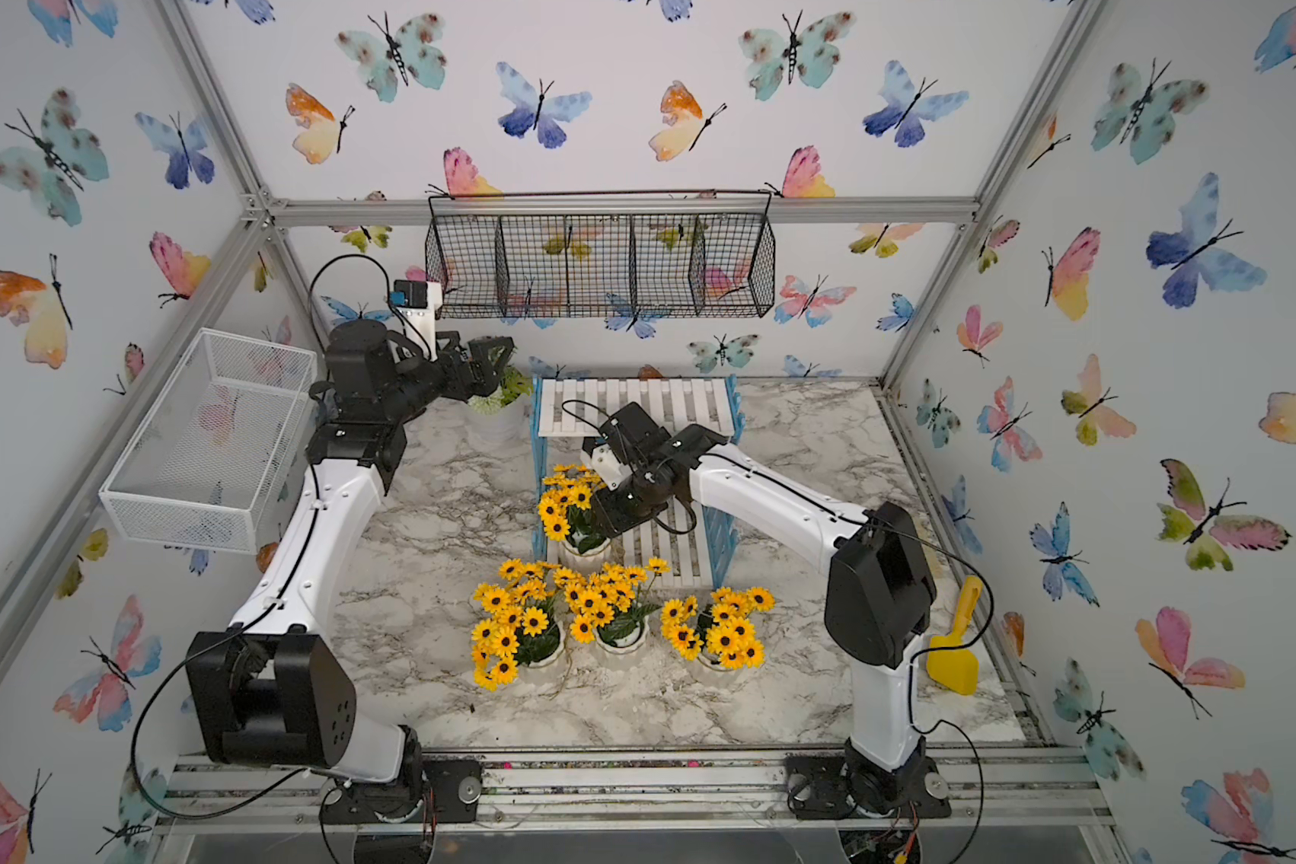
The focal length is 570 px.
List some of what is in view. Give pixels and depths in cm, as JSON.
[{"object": "aluminium base rail", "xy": [696, 785], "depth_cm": 76.6}]
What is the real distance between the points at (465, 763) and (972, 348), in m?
1.055
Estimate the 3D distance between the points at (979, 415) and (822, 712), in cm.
57.2
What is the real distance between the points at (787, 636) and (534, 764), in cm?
42.1
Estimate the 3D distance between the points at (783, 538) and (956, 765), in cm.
51.1
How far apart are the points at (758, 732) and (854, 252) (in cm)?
82.2
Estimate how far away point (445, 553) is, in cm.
97.9
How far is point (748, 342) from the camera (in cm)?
120.3
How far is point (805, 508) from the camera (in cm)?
54.7
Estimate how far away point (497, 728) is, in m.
0.808
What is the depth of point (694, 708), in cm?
82.2
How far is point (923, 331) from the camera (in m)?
1.133
